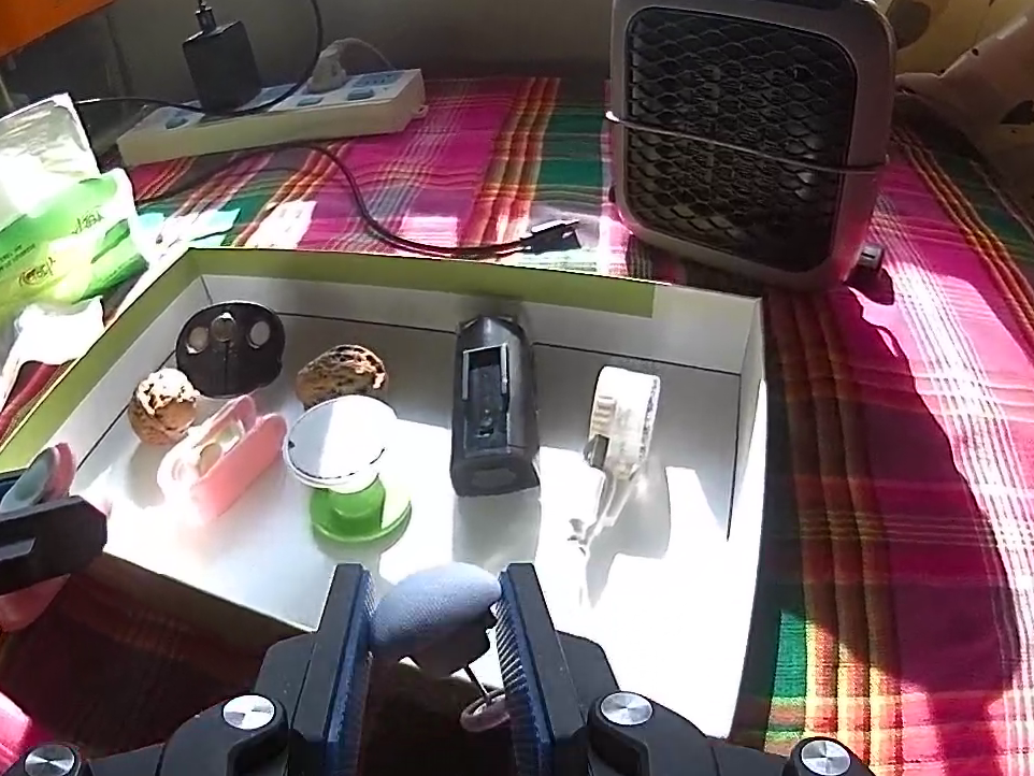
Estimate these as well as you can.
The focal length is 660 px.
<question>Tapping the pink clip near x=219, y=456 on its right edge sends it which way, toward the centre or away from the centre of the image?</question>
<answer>away from the centre</answer>
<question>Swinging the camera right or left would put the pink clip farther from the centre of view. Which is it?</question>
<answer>right</answer>
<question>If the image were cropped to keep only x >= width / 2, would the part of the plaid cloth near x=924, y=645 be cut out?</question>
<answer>no</answer>
